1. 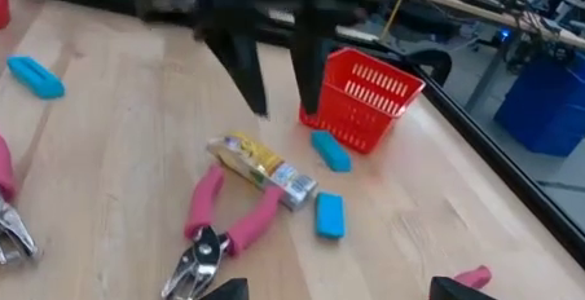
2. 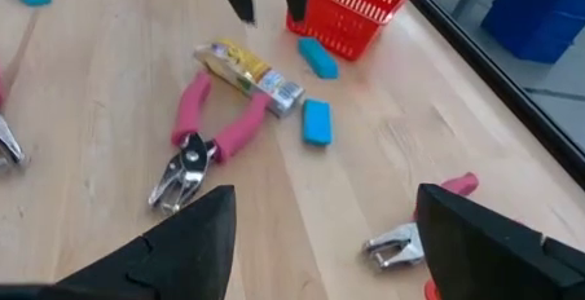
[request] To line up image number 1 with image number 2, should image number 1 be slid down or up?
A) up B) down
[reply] A
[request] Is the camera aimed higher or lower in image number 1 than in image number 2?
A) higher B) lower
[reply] A
